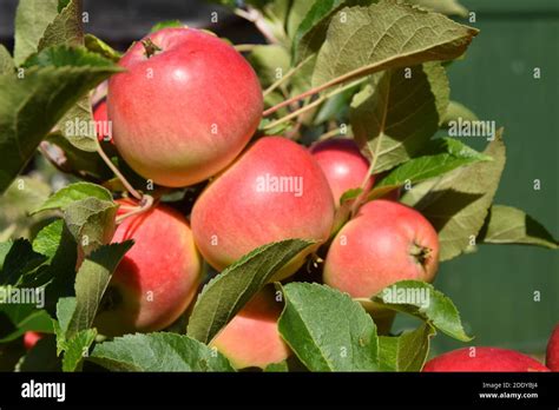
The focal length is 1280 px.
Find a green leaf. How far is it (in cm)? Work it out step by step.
Position in the image: (158, 354)
Edges: (93, 351), (227, 359)
Span in pixels = sqrt((227 - 93)**2 + (359 - 351)**2) = 134 px
True span ~ 5.8 cm
Distance = focal length * true span / span in pixels = 1280 * 5.8 / 134 = 55.4 cm
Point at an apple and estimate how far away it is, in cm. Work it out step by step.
Position in the image: (183, 106)
Edges: (149, 178), (215, 37)
Span in pixels = sqrt((215 - 149)**2 + (178 - 37)**2) = 156 px
True span ~ 7.1 cm
Distance = focal length * true span / span in pixels = 1280 * 7.1 / 156 = 58.3 cm
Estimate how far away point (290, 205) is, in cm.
59.1
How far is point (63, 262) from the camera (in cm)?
59.0
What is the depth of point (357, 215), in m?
0.64
